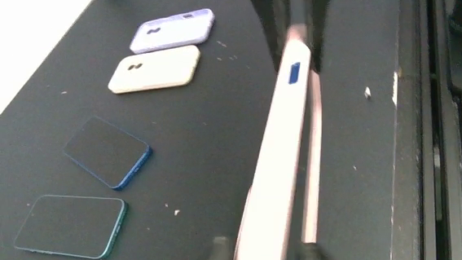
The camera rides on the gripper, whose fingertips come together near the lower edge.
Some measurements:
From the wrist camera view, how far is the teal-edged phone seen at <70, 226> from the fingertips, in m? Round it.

The teal-edged phone seen at <70, 226> lies roughly 0.37 meters from the fingertips.

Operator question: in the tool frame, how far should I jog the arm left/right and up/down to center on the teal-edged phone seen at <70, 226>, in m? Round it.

To center the teal-edged phone seen at <70, 226> on the tool axis, the gripper moves 0.23 meters left and 0.18 meters down.

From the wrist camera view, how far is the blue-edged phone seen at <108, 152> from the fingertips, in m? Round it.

The blue-edged phone seen at <108, 152> lies roughly 0.40 meters from the fingertips.

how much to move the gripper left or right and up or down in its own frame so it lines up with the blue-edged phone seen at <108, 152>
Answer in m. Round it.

The alignment correction needed for the blue-edged phone seen at <108, 152> in the gripper's own frame is 0.21 meters left and 0.12 meters down.

